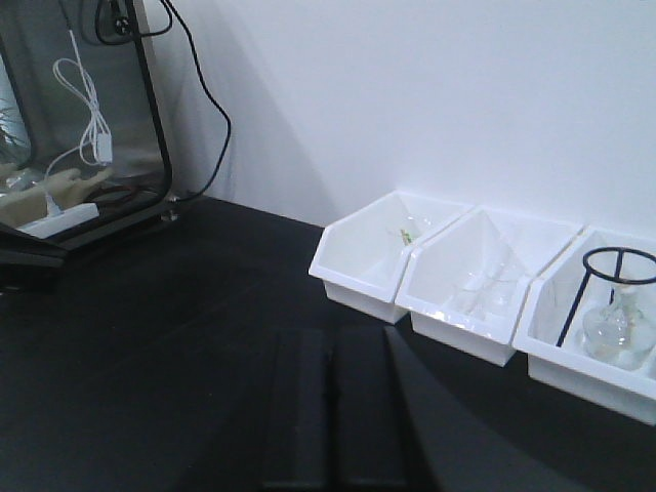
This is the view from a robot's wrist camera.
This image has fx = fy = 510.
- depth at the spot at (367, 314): 73.2 centimetres
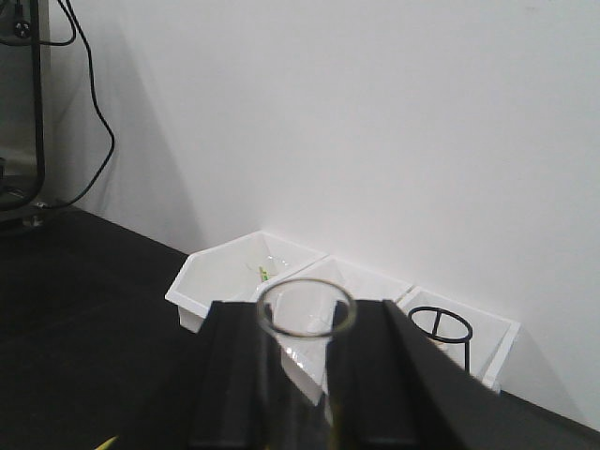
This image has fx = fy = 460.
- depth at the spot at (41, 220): 110.2 centimetres
